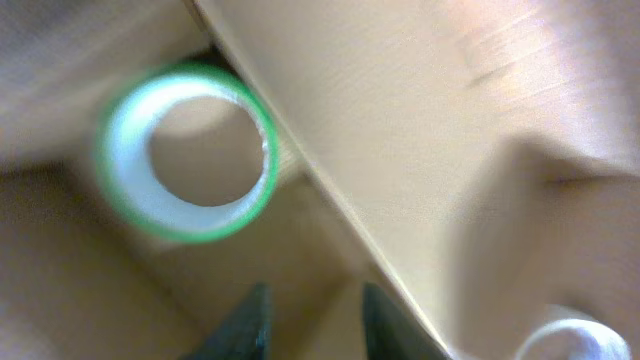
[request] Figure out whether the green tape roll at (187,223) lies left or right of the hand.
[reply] left
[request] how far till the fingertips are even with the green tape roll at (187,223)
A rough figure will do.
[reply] 9 centimeters
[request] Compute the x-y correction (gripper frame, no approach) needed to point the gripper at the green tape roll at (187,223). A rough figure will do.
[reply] 8 centimeters to the left, 3 centimeters down
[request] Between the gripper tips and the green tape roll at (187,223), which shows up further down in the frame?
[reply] the gripper tips
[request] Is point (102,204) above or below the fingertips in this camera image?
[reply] above
